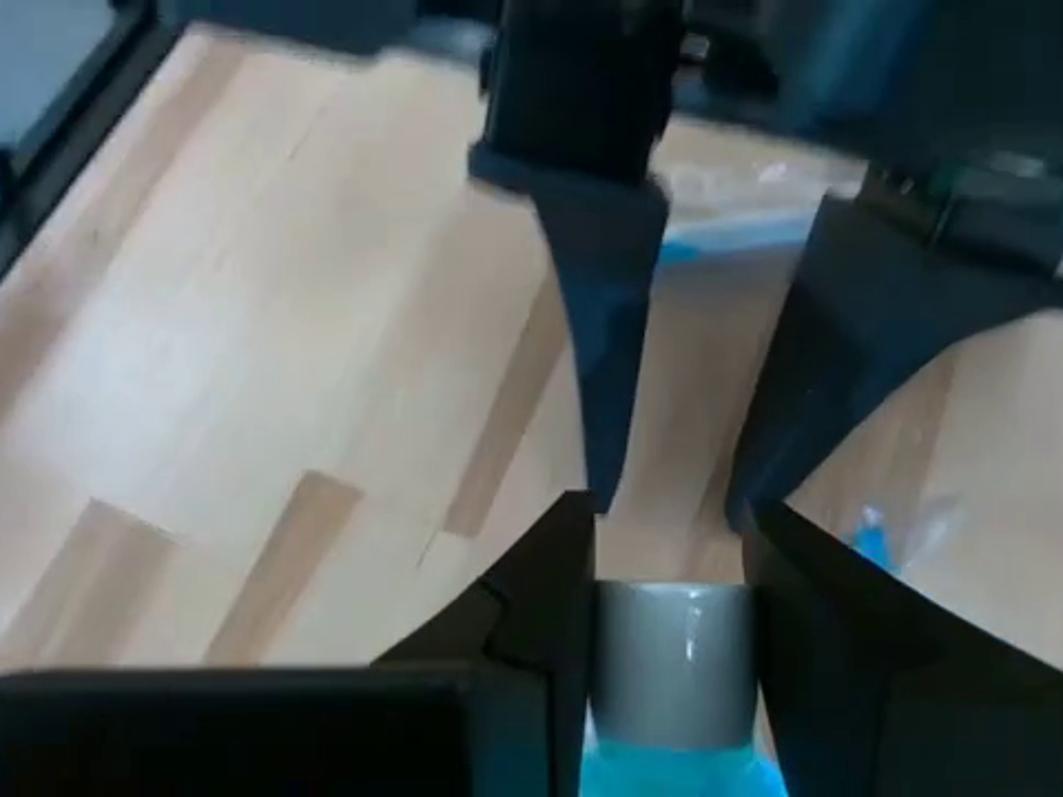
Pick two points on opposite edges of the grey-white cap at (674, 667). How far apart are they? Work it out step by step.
Actual size ≈ 1.9 cm
Edge pixels: (672, 746), (677, 585)
Size in pixels = √((677 - 672)² + (746 - 585)²) = 161 px
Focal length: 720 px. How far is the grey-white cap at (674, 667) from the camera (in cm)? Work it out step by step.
Distance from the camera = focal length × actual size / size in pixels = 720 × 1.9 / 161 = 8.5 cm
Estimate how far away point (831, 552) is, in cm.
8.3
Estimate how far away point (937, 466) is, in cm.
16.5
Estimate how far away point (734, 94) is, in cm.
10.6
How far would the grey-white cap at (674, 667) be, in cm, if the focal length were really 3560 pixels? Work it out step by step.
Distance from the camera = focal length × actual size / size in pixels = 3560 × 1.9 / 161 = 42.0 cm
